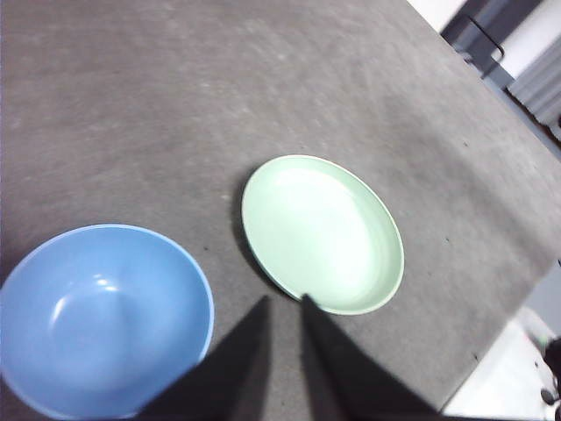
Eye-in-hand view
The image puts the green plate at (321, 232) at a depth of 463mm.
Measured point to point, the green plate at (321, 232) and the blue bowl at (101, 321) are 246mm apart.
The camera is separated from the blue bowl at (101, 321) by 313mm.
